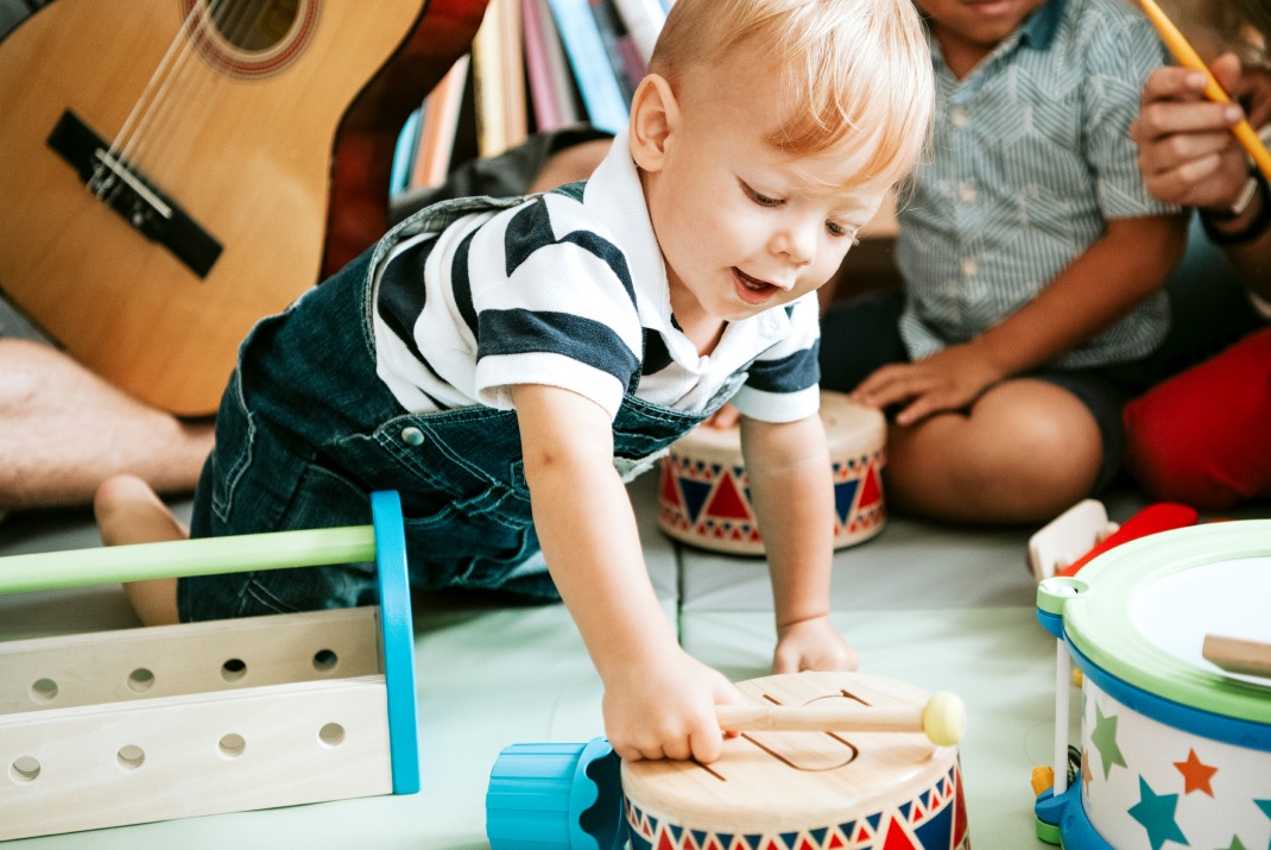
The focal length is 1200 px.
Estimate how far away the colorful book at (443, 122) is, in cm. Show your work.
Opposite edges: (460, 57), (435, 186)
Physical size ~ 16.3 cm
Size in the image = sqrt((460 - 435)**2 + (186 - 57)**2) = 131 px
Distance from the camera = focal length * physical size / size in the image = 1200 * 16.3 / 131 = 149.3 cm
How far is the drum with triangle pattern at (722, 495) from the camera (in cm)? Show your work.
Opposite edges: (658, 488), (884, 466)
Physical size ~ 19.7 cm
Size in the image = sqrt((884 - 658)**2 + (488 - 466)**2) = 227 px
Distance from the camera = focal length * physical size / size in the image = 1200 * 19.7 / 227 = 104.1 cm
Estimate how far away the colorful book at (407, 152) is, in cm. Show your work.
Opposite edges: (415, 109), (394, 199)
Physical size ~ 11.4 cm
Size in the image = sqrt((415 - 394)**2 + (199 - 109)**2) = 92 px
Distance from the camera = focal length * physical size / size in the image = 1200 * 11.4 / 92 = 148.7 cm
